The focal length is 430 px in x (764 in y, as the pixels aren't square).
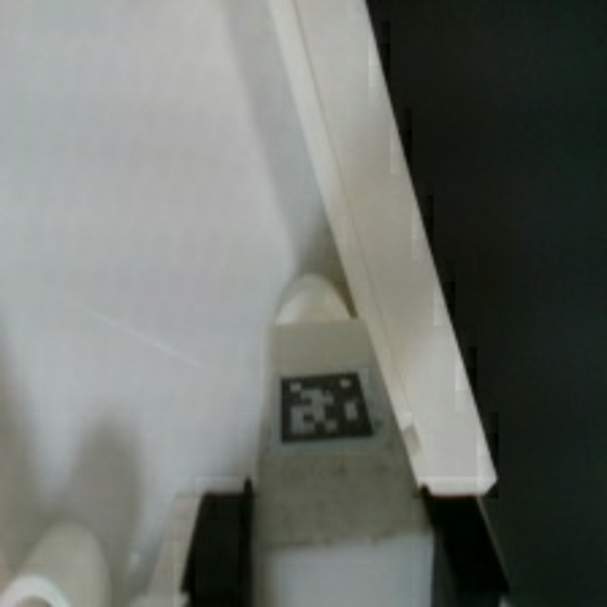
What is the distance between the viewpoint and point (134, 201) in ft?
0.54

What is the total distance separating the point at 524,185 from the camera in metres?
0.17

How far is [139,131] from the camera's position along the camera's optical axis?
0.536ft

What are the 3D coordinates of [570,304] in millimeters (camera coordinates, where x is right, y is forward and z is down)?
(107, 174, 1)

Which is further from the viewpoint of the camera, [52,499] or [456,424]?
[52,499]

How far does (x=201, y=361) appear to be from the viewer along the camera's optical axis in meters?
0.17

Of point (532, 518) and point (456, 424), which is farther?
point (532, 518)

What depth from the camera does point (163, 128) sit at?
16.3 cm

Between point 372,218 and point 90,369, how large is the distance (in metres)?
0.12

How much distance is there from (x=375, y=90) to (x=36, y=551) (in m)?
0.16

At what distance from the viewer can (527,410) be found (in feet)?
0.58

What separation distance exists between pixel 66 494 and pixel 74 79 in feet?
0.30

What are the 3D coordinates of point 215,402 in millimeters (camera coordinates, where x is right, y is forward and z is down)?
(-37, 171, 23)

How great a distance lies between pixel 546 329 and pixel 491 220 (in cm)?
3.4

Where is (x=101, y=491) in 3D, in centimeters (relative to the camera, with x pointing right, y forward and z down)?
(-8.3, 17.3, 4.4)

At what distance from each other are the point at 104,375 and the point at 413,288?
120 millimetres

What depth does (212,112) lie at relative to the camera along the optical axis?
16.3 cm

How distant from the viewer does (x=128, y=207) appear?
16.5 cm

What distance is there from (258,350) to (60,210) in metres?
0.08

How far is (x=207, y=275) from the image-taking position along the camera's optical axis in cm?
16.8
